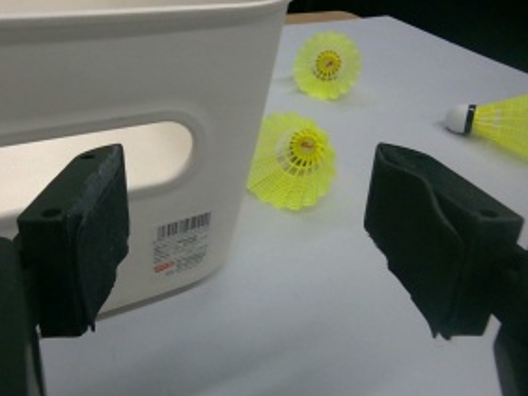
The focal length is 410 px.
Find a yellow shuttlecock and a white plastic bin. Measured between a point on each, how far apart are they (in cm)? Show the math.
Yellow shuttlecock: at (329, 56), depth ~ 41.1 cm
White plastic bin: at (122, 56), depth ~ 11.2 cm
Difference across the image ~ 16.9 cm
Depth difference = 41.1 - 11.2 = 29.9 cm
Total distance = sqrt(difference across the image**2 + depth difference**2) = sqrt(16.9**2 + 29.9**2) = 34.3 cm
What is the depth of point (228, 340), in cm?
19.9
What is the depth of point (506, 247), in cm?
7.3
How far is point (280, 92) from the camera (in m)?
0.422
